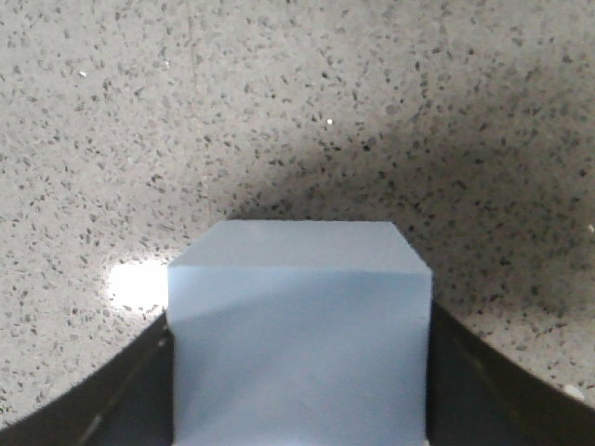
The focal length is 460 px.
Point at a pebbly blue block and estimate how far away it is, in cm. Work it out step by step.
Position in the image: (298, 320)
Edge pixels: (173, 333), (428, 333)
Apparent size = 428 − 173 = 255 px
Actual size ≈ 5.6 cm
Distance from the camera = focal length × actual size / apparent size = 460 × 5.6 / 255 = 10.1 cm
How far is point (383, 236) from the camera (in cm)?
13.5
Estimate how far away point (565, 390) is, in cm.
16.1
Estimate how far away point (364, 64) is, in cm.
15.1
